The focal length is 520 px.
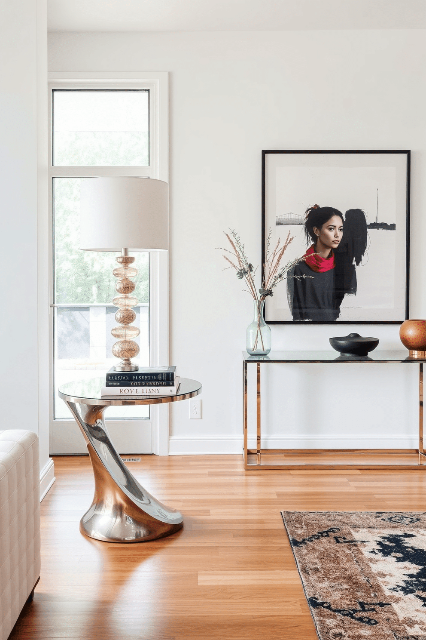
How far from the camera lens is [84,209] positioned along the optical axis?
2.24 meters

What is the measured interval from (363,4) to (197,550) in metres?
3.06

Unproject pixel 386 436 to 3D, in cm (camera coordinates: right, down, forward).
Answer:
(115, 77, 348)

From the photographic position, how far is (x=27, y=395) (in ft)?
8.66

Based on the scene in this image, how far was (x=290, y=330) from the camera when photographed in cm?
346

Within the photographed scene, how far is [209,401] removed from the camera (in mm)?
3490

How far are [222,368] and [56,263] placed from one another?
1.32 metres

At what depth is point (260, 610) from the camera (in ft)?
5.69

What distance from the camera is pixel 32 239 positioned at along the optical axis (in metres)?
2.62

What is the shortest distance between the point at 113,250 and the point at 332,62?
207cm

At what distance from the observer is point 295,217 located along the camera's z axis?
340 centimetres

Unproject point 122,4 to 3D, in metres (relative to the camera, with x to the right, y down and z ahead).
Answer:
(-0.52, -1.82, 3.02)

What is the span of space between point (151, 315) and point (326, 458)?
1471mm

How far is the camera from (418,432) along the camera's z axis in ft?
11.5

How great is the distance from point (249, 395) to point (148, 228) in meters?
1.62

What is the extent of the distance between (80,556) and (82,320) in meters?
1.74

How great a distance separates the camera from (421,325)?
10.3ft

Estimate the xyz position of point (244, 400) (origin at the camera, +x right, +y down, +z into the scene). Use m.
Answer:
(0.19, 0.49, 3.18)
